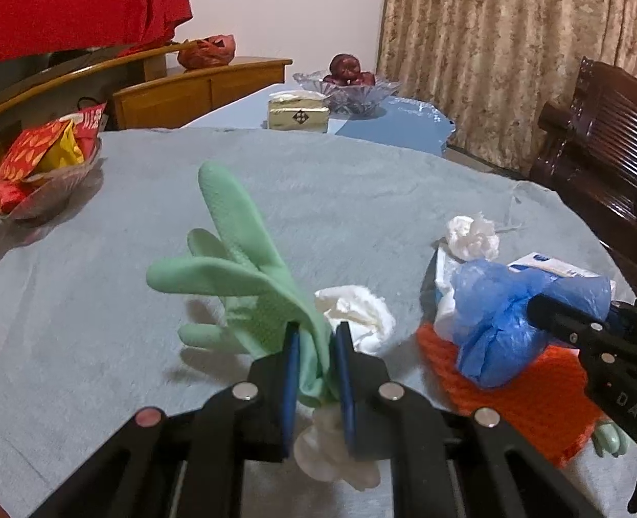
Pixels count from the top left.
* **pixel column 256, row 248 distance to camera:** 13 cm
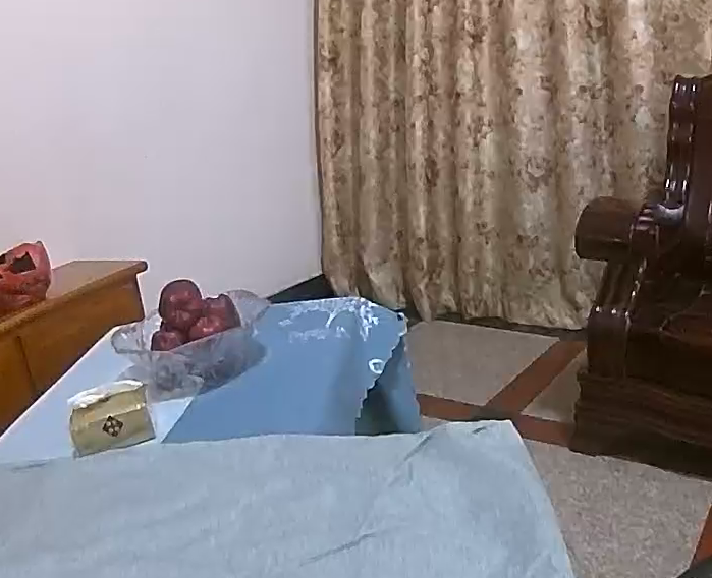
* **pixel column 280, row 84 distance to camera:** 260 cm
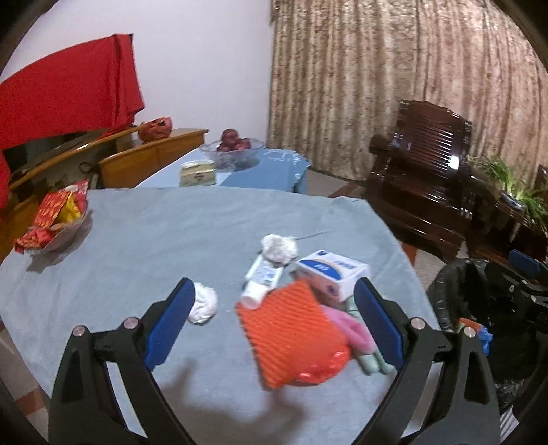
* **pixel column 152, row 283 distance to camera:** 31 cm
